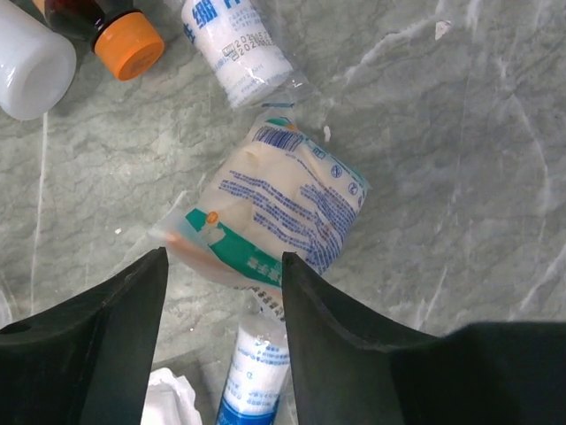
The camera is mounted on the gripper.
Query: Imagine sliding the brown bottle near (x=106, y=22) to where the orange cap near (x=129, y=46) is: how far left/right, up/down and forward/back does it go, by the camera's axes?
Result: right 0.9 cm, down 1.0 cm, forward 0.2 cm
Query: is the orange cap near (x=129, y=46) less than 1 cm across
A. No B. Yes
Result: A. No
